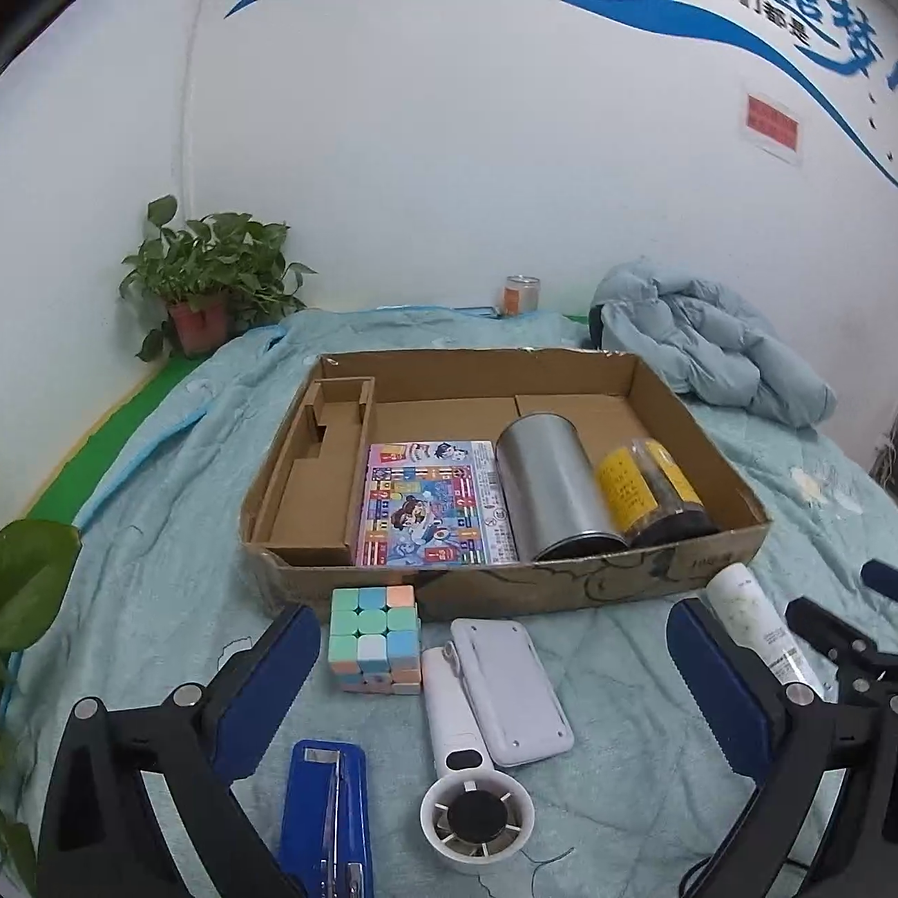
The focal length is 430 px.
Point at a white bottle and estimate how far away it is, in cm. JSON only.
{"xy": [733, 593], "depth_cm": 30.7}
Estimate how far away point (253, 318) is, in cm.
84.4
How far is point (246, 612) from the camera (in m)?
0.303
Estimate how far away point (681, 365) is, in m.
0.625
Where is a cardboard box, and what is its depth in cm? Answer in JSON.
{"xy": [300, 512], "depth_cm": 33.8}
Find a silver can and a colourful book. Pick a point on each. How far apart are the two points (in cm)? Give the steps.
Silver can: pixel (557, 510), depth ≈ 31.2 cm
Colourful book: pixel (434, 506), depth ≈ 37.1 cm
Difference across the image ≈ 9.8 cm
Depth difference = 37.1 − 31.2 = 5.9 cm
Straight-line distance = √(difference across the image² + depth difference²) = √(9.8² + 5.9²) = 11.4 cm
